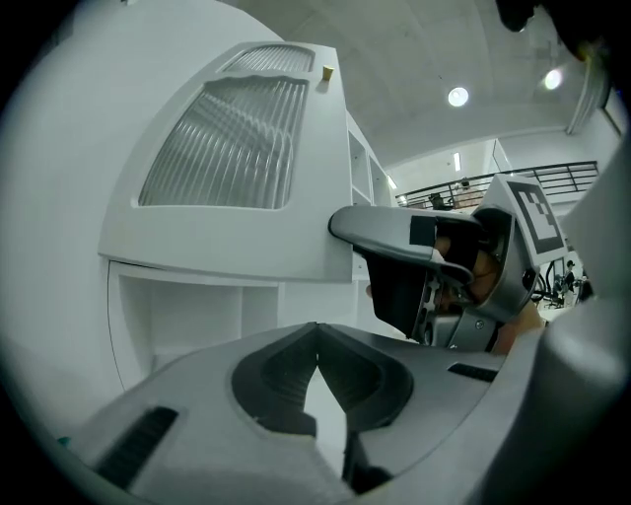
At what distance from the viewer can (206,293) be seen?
13.81 inches

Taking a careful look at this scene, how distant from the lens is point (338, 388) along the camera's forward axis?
80 mm

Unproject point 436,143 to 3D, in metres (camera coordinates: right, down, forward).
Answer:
(3.597, -3.224, 3.143)

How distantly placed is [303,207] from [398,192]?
5435mm

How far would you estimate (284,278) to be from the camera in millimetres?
120

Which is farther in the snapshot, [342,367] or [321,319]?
[321,319]

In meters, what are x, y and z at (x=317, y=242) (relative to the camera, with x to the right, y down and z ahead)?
(0.002, -0.008, 0.129)

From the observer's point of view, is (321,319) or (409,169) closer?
(321,319)

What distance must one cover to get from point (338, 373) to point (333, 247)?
0.095 m

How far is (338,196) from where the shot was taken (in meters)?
0.137

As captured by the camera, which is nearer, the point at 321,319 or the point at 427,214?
the point at 427,214

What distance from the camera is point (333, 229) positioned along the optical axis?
116 mm

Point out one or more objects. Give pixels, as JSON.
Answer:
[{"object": "door", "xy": [228, 148]}]

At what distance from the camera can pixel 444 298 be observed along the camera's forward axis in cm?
9.9

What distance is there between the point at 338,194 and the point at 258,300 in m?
0.296

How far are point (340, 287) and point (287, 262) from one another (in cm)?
69.0

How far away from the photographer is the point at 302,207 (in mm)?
129

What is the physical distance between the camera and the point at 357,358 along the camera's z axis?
66mm
